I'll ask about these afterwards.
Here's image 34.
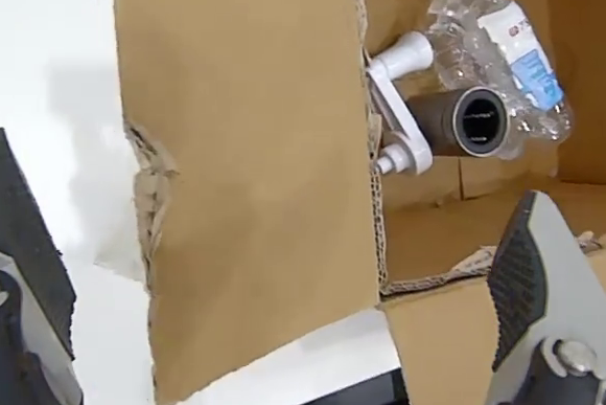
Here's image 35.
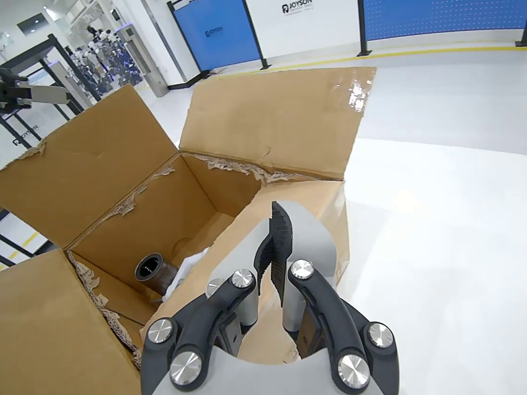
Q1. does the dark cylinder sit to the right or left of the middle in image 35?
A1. Left.

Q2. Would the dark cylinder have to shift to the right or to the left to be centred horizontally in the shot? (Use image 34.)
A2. Left.

